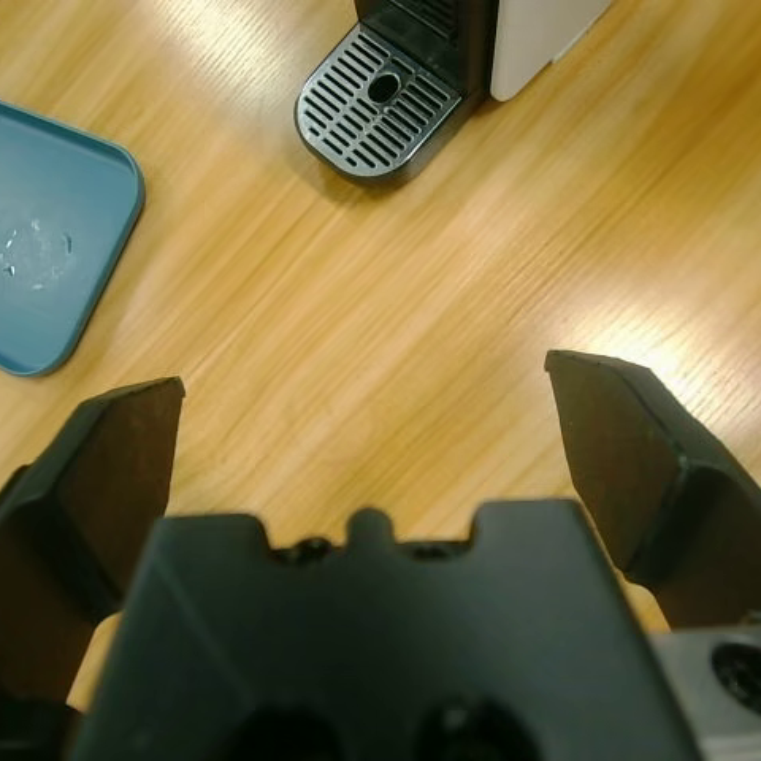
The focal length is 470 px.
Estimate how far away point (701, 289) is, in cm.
25.7
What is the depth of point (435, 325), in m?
0.281
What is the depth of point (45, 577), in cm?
7.4
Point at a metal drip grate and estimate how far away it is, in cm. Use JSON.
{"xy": [373, 103], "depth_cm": 27.2}
